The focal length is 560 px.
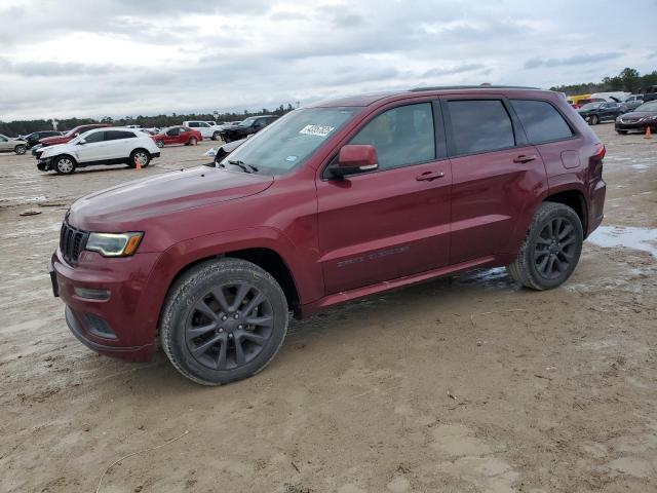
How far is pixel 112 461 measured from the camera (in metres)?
2.89

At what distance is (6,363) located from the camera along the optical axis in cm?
412

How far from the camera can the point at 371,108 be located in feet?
13.4

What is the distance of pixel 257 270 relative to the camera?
358 centimetres

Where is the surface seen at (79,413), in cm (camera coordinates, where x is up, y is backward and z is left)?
(-102, -339, 152)

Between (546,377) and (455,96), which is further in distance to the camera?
(455,96)

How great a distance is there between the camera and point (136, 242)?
327 cm

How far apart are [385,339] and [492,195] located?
4.76 feet

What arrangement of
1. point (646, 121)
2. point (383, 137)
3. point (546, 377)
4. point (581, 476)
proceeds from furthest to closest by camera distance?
1. point (646, 121)
2. point (383, 137)
3. point (546, 377)
4. point (581, 476)

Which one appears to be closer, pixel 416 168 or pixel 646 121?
pixel 416 168

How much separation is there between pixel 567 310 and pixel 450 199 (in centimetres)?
137

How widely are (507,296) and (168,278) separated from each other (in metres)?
3.04

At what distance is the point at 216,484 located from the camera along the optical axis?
2.66 meters

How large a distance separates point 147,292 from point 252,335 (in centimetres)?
73

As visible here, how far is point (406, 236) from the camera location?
409 centimetres

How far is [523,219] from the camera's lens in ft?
15.3

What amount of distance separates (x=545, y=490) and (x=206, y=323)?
6.96ft

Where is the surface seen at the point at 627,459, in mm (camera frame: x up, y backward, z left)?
(-1024, -2674, -1439)

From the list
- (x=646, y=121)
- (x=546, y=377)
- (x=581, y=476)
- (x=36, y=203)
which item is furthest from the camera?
(x=646, y=121)

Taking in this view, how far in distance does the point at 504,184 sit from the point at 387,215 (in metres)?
1.18

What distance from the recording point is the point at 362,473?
2.66 meters

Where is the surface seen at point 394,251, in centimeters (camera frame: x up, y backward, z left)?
(-3, -405, -48)

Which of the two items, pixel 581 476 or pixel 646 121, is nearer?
pixel 581 476
